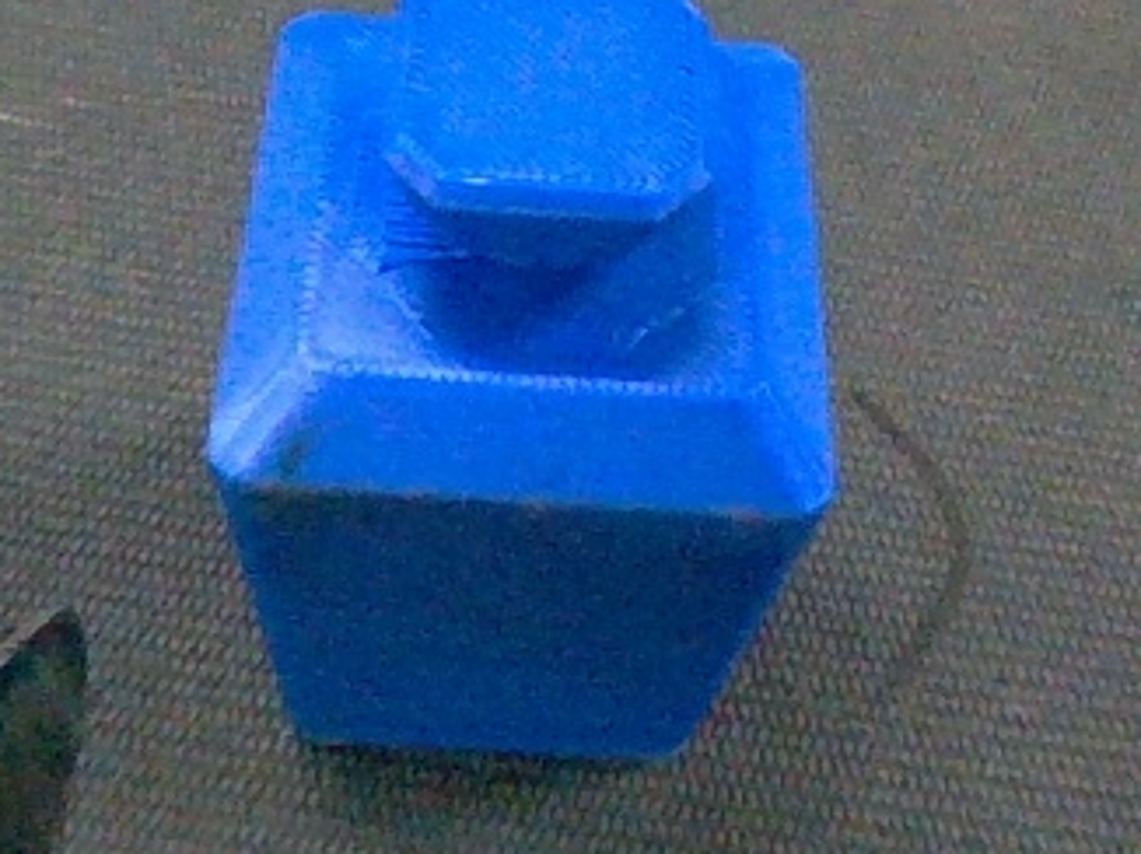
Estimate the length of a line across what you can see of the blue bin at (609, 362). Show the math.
True span ≈ 4.5 cm
Edges: (226, 344), (828, 373)
Span in pixels = √((828 - 226)² + (373 - 344)²) = 603 px
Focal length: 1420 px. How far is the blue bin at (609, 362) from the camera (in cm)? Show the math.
Distance = focal length · true span / span in pixels = 1420 · 4.5 / 603 = 10.6 cm
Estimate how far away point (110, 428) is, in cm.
17.6
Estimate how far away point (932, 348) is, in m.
0.194
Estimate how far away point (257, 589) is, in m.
0.123
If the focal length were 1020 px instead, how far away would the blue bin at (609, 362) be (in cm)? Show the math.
Distance = focal length · true span / span in pixels = 1020 · 4.5 / 603 = 7.6 cm
